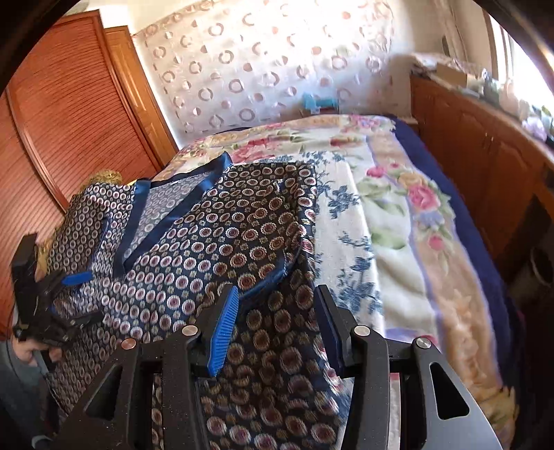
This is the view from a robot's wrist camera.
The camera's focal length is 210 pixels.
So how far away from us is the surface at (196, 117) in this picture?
1770 mm
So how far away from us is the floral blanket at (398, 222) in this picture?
509 mm
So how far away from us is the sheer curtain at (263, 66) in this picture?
1365 mm
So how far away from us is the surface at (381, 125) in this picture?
951 mm
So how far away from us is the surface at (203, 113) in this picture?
1729 mm
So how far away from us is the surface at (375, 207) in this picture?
559 mm
